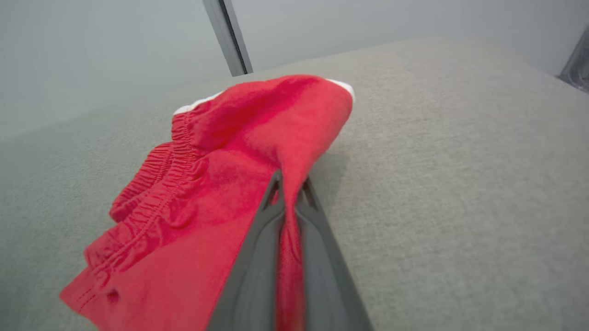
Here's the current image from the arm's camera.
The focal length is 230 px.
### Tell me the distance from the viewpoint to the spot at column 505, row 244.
119 millimetres

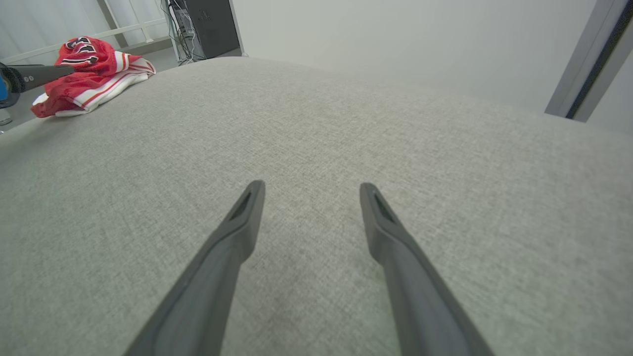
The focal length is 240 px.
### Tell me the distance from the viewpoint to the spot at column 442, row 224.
113 millimetres

